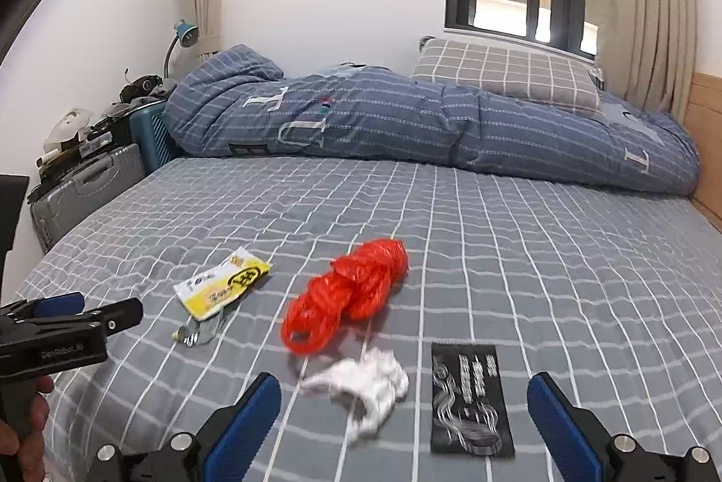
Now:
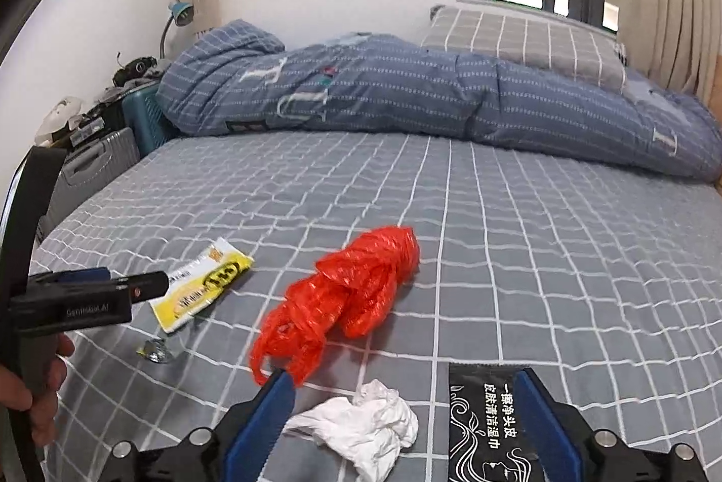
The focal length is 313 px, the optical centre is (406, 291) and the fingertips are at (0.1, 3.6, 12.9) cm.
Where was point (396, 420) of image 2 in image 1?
[392, 374]
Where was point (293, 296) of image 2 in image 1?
[314, 286]
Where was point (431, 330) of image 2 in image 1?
[417, 318]
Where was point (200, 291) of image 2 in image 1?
[226, 289]
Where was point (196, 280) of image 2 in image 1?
[221, 280]
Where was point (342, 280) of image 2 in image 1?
[350, 276]
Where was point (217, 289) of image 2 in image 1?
[242, 288]
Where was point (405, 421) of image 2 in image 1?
[399, 376]
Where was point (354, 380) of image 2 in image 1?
[358, 352]
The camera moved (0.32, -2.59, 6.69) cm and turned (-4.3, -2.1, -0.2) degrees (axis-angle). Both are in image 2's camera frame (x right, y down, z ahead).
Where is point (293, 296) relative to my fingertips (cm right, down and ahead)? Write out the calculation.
Same point in image 1: (314, 286)
Lens distortion: small
Corrected for the turn = (314, 286) rotated by (4.3, 2.1, 0.2) degrees = (326, 262)
Parallax in y = 262 - 296 = -34 px
Pixels from centre = 262 - 291 = -29 px
Depth = (focal length * move down - pixels from centre * move ahead) / parallax = (313 * (-2.59) - (-29) * 6.69) / (-34) = (-810.67 - (-194.01)) / (-34) = -616.66 / (-34) = 18.1 cm
Right of the camera ≈ -6.8 cm
Down from the camera ≈ 0.3 cm
Offset = (right, down, depth) - fingertips = (-6.8, 0.3, 18.1) - (0.1, 3.6, 12.9) = (-6.9, -3.3, 5.2) cm
Would the fingertips close on that exact spot? no
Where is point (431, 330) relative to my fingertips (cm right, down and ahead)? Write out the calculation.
Same point in image 1: (417, 318)
Lens distortion: small
Corrected for the turn = (417, 318) rotated by (4.3, 2.1, 0.2) degrees = (428, 295)
Parallax in y = 295 - 330 = -35 px
Pixels from centre = 295 - 291 = 4 px
Depth = (focal length * move down - pixels from centre * move ahead) / parallax = (313 * (-2.59) - 4 * 6.69) / (-35) = (-810.67 - 26.76) / (-35) = -837.43 / (-35) = 23.9 cm
Right of the camera = (x - centre x) * depth / focal length = (431 - 406) * 23.9 / 313 = 1.9 cm
Down from the camera = (y - centre y) * depth / focal length = (330 - 291) * 23.9 / 313 = 3.0 cm
Offset = (right, down, depth) - fingertips = (1.9, 3.0, 23.9) - (0.1, 3.6, 12.9) = (1.8, -0.6, 11.0) cm
Would the fingertips close on that exact spot? no
